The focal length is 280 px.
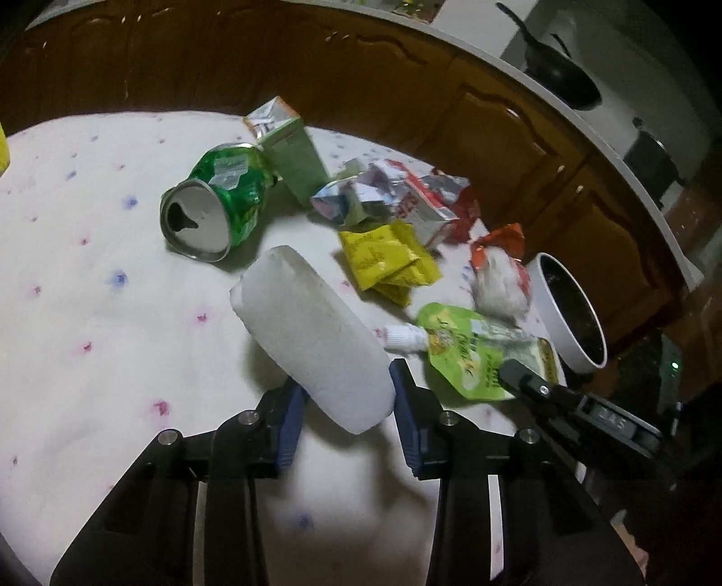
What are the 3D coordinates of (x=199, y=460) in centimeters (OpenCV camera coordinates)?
(-4.4, 4.8, 6.3)

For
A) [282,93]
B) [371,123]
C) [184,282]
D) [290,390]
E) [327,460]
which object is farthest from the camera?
[282,93]

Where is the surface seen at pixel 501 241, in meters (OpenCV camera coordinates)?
(0.166, -0.060, 0.266)

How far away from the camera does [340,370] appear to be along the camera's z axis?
0.105 metres

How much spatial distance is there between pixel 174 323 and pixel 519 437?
0.539 ft

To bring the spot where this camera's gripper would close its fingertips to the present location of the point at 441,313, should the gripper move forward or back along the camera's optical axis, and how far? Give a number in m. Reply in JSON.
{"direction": "forward", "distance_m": 0.074}

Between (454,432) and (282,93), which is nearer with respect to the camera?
(454,432)

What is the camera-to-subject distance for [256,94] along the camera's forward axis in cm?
112.1

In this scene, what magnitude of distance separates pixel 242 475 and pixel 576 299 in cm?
54.1

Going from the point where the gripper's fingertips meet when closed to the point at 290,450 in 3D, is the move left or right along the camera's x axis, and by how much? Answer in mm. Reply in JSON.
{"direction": "left", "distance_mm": 19}

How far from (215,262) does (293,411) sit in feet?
0.378

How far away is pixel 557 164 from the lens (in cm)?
49.8

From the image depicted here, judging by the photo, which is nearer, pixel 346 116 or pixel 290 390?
pixel 290 390

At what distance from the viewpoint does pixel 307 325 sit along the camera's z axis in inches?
4.03

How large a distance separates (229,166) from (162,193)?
2.60 inches

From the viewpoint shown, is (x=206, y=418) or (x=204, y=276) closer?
(x=206, y=418)

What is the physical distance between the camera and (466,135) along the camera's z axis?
63.8 centimetres

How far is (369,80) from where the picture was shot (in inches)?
29.20

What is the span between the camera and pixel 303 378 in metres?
0.103

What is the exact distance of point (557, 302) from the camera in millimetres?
401

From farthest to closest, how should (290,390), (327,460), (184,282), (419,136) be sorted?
(419,136) > (184,282) > (327,460) > (290,390)

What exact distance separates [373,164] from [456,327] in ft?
0.446

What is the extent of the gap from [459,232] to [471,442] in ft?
0.859

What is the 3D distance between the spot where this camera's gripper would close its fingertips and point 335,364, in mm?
28

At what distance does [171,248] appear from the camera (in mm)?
155

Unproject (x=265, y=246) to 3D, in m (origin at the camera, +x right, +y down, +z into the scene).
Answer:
(-0.058, -0.035, 0.187)

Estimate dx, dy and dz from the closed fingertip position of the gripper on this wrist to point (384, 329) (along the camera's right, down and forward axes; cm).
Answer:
(2.3, -1.3, 4.8)
